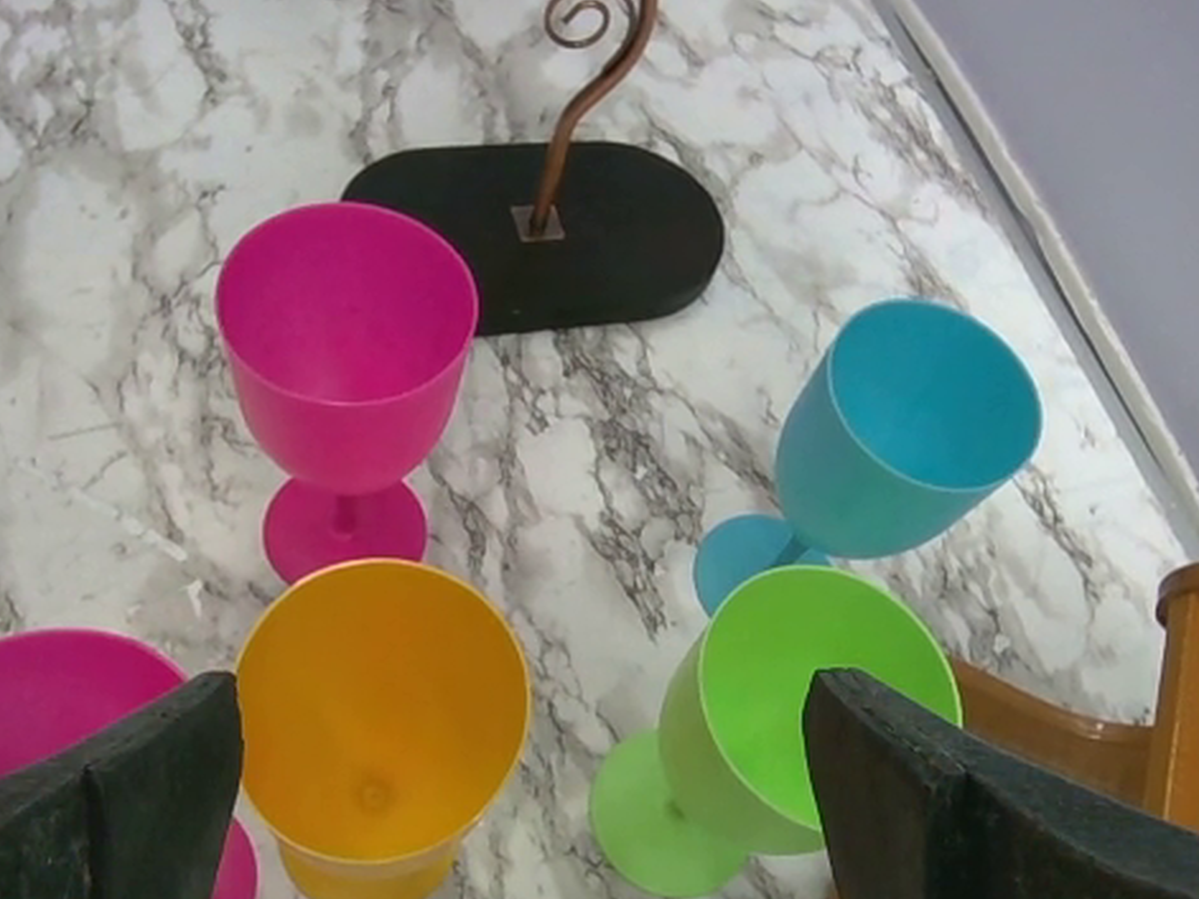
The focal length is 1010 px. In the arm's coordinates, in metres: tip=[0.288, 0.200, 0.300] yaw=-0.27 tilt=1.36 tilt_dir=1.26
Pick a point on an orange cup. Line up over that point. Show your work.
Orange cup: pixel (380, 676)
Going straight down, the gripper lands at: (438, 855)
Error right in the picture ~ -0.017 m
Error up in the picture ~ 0.066 m
Picture right, in the arm's axes = (cos(yaw), sin(yaw)) = (cos(-0.27), sin(-0.27)) = (0.964, -0.267)
Picture up, in the arm's axes = (-sin(yaw), cos(yaw)) = (0.267, 0.964)
Move = error right * picture right + error up * picture up = -0.017 * (0.964, -0.267) + 0.066 * (0.267, 0.964) = (0.001, 0.068) m
Goal = tip + move = (0.288, 0.200) + (0.001, 0.068) = (0.289, 0.268) m
Length of the move = sqrt(0.001**2 + 0.068**2) = 0.068 m
Already lined up (within 0.02 m)? 0.068 >= 0.02, so no
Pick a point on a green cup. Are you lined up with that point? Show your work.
Green cup: pixel (703, 790)
Going straight down, the gripper lands at: (438, 855)
Error right in the picture ~ 0.082 m
Error up in the picture ~ 0.027 m
Picture right, in the arm's axes = (cos(yaw), sin(yaw)) = (cos(-0.27), sin(-0.27)) = (0.964, -0.267)
Picture up, in the arm's axes = (-sin(yaw), cos(yaw)) = (0.267, 0.964)
Move = error right * picture right + error up * picture up = 0.082 * (0.964, -0.267) + 0.027 * (0.267, 0.964) = (0.086, 0.004) m
Goal = tip + move = (0.288, 0.200) + (0.086, 0.004) = (0.374, 0.204) m
Length of the move = sqrt(0.086**2 + 0.004**2) = 0.086 m
Lined up (within 0.02 m)? 0.086 >= 0.02, so no
